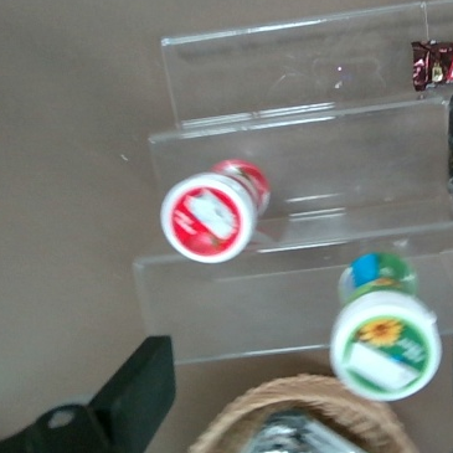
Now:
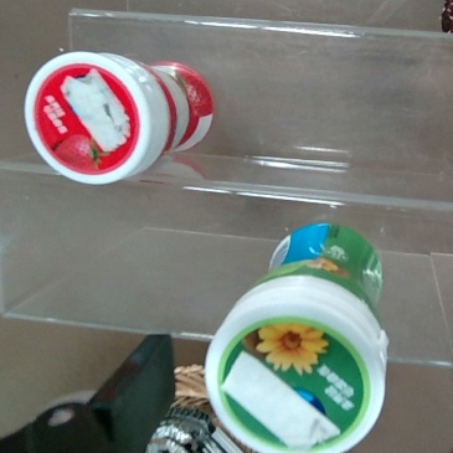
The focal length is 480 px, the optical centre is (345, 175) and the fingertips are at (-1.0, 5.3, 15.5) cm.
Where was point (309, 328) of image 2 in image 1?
[388, 320]
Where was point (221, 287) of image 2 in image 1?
[308, 310]
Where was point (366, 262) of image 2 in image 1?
[404, 272]
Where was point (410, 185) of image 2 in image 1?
[419, 212]
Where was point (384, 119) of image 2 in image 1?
[389, 168]
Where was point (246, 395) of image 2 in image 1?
[360, 366]
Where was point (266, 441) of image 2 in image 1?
[376, 390]
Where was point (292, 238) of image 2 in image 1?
[354, 269]
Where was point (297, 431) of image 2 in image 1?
[394, 379]
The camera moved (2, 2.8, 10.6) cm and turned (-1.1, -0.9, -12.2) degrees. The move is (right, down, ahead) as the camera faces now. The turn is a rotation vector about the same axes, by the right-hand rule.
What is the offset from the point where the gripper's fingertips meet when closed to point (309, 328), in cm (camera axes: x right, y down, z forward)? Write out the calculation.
Match in image 1: (388, 320)
Lens distortion: small
Corrected for the turn = (388, 320) rotated by (1.1, 0.9, 12.2) degrees = (365, 317)
Disparity in x = 365 - 309 = 56 px
Pixels from centre = 365 - 345 = 20 px
Depth = (focal length * move right - pixels from centre * move ahead) / disparity = (480 * 2 - 20 * 10.6) / 56 = (960 - 212) / 56 = 748 / 56 = 13.4 cm
Right of the camera = (x - centre x) * depth / focal length = (309 - 345) * 13.4 / 480 = -1.0 cm
Down from the camera = (y - centre y) * depth / focal length = (328 - 175) * 13.4 / 480 = 4.3 cm
From the fingertips = (right, down, depth) - fingertips = (-1.0, 4.3, 13.4) - (-1.0, 5.3, 15.5) = (0.0, -1.0, -2.1) cm
Between the fingers? maybe
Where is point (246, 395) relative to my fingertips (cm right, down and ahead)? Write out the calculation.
Match in image 1: (360, 366)
Lens distortion: small
Corrected for the turn = (360, 366) rotated by (1.1, 0.9, 12.2) degrees = (328, 355)
Disparity in x = 328 - 246 = 82 px
Pixels from centre = 328 - 345 = -17 px
Depth = (focal length * move right - pixels from centre * move ahead) / disparity = (480 * 2 - (-17) * 10.6) / 82 = (960 - (-180.2)) / 82 = 1140.2 / 82 = 13.9 cm
Right of the camera = (x - centre x) * depth / focal length = (246 - 345) * 13.9 / 480 = -2.9 cm
Down from the camera = (y - centre y) * depth / focal length = (395 - 175) * 13.9 / 480 = 6.4 cm
From the fingertips = (right, down, depth) - fingertips = (-2.9, 6.4, 13.9) - (-1.0, 5.3, 15.5) = (-1.9, 1.1, -1.6) cm
Between the fingers? yes
